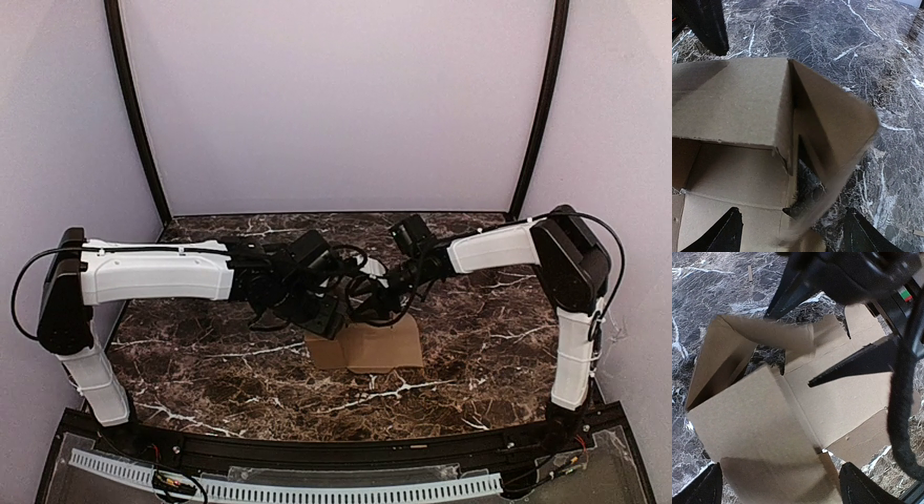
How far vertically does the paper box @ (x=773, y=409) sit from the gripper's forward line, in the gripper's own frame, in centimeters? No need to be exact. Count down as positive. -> -3
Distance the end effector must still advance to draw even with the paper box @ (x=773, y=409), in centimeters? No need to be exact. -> 2
